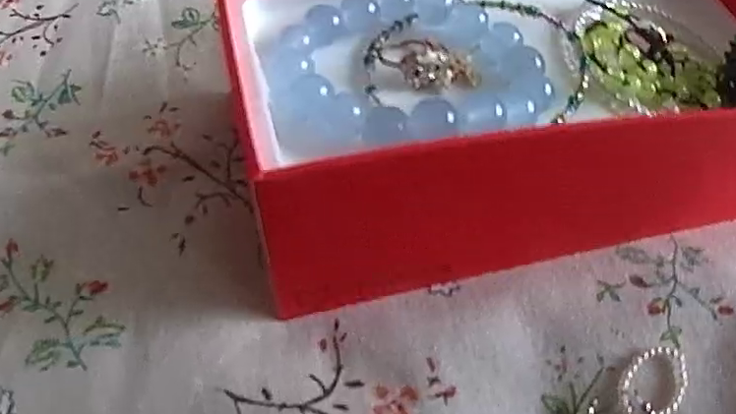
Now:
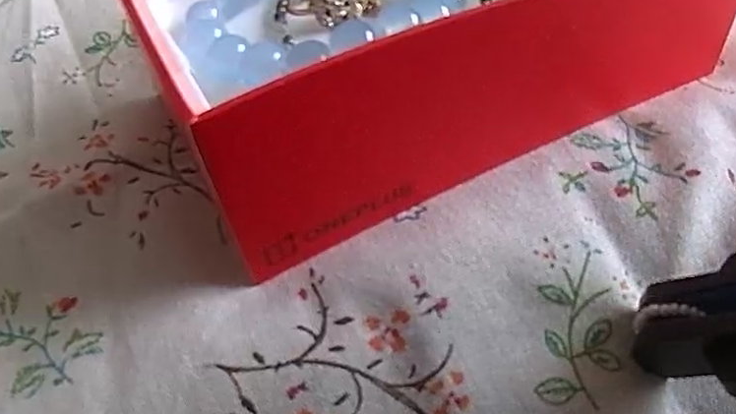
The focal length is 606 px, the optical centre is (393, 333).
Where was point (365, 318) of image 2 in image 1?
[375, 385]
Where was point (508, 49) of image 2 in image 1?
[580, 165]
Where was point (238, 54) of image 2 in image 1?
[319, 97]
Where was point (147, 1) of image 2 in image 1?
[241, 5]
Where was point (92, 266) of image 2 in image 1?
[130, 256]
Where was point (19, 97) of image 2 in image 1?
[95, 55]
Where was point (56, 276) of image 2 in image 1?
[92, 257]
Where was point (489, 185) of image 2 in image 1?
[526, 280]
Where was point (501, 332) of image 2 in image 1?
out of view
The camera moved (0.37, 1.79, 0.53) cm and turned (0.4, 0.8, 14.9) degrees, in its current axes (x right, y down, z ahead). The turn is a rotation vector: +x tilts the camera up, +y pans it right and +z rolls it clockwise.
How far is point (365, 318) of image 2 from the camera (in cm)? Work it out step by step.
Match in image 1: (375, 385)
Lens distortion: small
Corrected for the turn = (375, 385) rotated by (-0.4, -0.8, -14.9) degrees = (381, 393)
Disparity in y = 393 - 318 = 75 px
Pixels from centre = 393 - 333 = 60 px
Depth = (focal length * move down - pixels from centre * move ahead) / disparity = (606 * 1.79 - 60 * 0.53) / 75 = (1084.74 - 31.8) / 75 = 1052.94 / 75 = 14.0 cm
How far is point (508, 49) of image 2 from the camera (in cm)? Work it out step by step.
Match in image 1: (580, 165)
Lens distortion: too large to triangulate
Depth by eye ~ 12.6 cm
